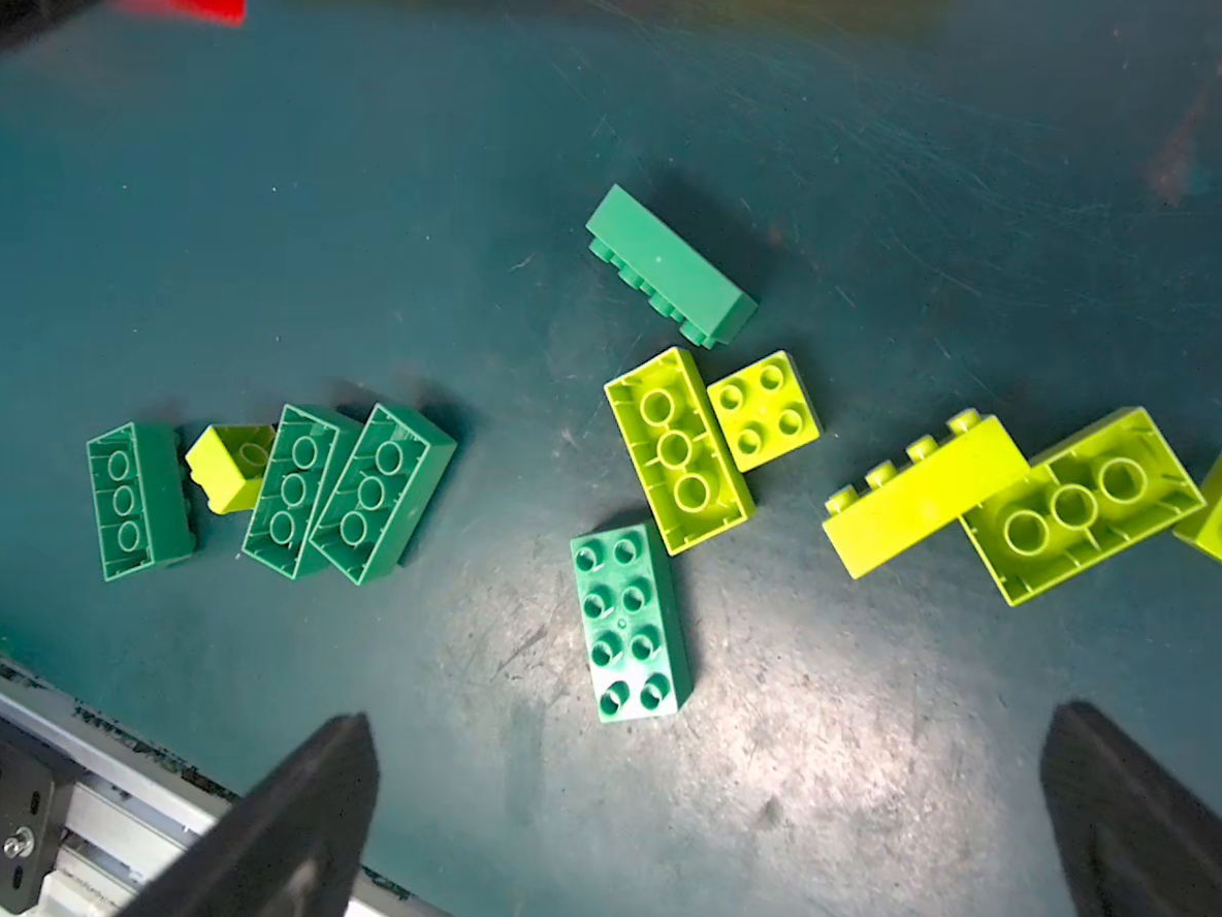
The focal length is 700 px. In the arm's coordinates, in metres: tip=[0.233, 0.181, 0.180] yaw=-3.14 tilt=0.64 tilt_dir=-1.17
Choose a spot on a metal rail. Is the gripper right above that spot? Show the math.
Metal rail: at (142, 800)
Going straight down, the gripper lands at: (823, 586)
Gap right in the image: about -0.323 m
Gap up in the image: about -0.111 m
Image right, in the arm's axes = (cos(yaw), sin(yaw)) = (cos(-3.14), sin(-3.14)) = (-1.000, -0.002)
Image up, in the arm's axes = (-sin(yaw), cos(yaw)) = (0.002, -1.000)
Move = gap right * image right + gap up * image up = -0.323 * (-1.000, -0.002) + (-0.111) * (0.002, -1.000) = (0.323, 0.112) m
Target = tip + move = (0.233, 0.181) + (0.323, 0.112) = (0.556, 0.293) m
Length of the move = sqrt(0.323^2 + 0.112^2) = 0.342 m
Lined up (within 0.02 m)? 0.342 >= 0.02, so no
